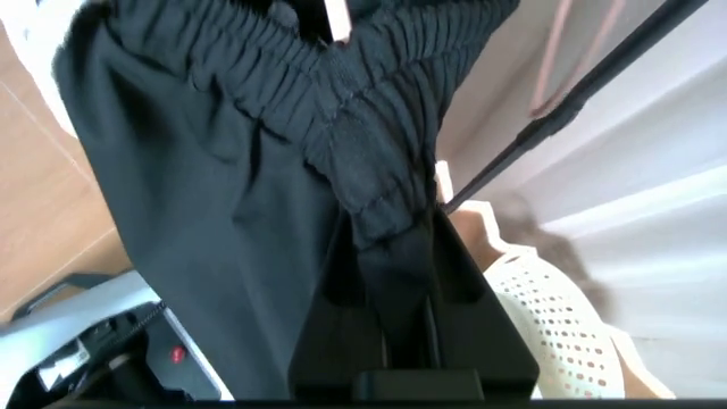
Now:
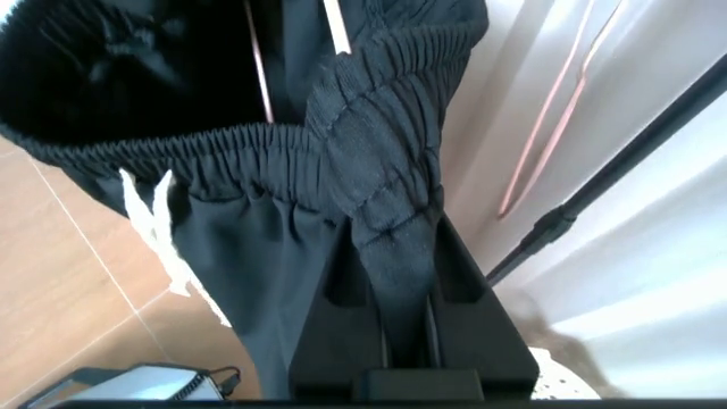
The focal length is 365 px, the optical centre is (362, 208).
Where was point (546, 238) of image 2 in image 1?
[546, 130]
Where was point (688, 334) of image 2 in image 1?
[679, 231]
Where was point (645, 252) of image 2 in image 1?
[651, 148]
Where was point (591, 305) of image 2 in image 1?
[584, 204]
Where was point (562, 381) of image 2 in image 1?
[546, 276]
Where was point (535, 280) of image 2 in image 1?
[529, 181]
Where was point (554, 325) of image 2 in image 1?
[545, 225]
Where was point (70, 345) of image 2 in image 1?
[63, 257]
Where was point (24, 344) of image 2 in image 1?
[16, 257]
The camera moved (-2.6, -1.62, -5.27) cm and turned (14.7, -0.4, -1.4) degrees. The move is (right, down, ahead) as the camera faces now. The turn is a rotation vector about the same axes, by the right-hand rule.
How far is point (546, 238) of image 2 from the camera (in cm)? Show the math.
Same point in image 1: (546, 130)
Lens distortion: small
Corrected for the turn = (546, 130) rotated by (-14.7, 0.4, 1.4) degrees = (546, 229)
Shift in y = 229 − 238 = -9 px, too small to triangulate
Depth ≈ 47.6 cm
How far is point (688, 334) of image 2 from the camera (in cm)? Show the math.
Same point in image 1: (679, 231)
Lens distortion: small
Corrected for the turn = (679, 231) rotated by (-14.7, 0.4, 1.4) degrees = (699, 338)
Shift in x = 699 − 688 = 11 px
Pixels from centre = 699 − 362 = 337 px
Depth = (focal length × move right − pixels from centre × move ahead) / shift = (365 × (-2.6) − 337 × (-5.27)) / 11 = (-949 − (-1775.99)) / 11 = 826.99 / 11 = 75.2 cm
